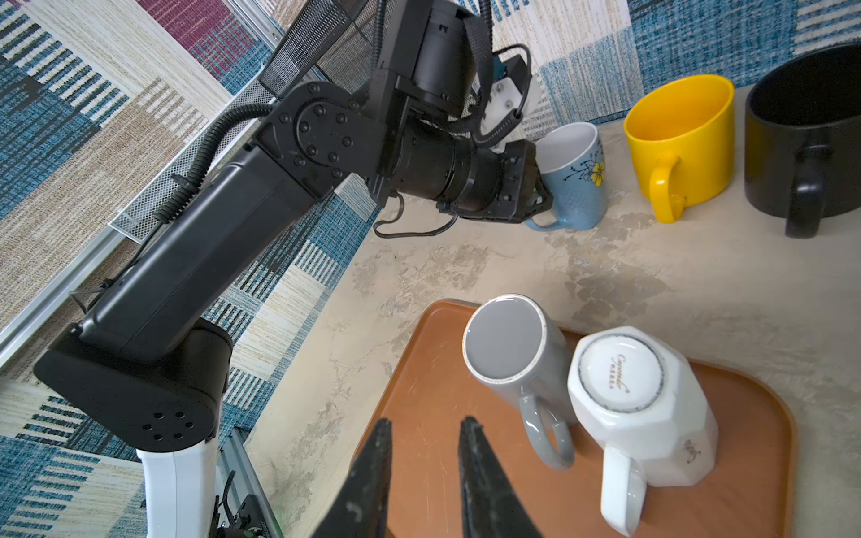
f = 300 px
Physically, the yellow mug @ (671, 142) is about 117mm in length.
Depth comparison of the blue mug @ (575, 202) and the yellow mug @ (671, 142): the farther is the blue mug.
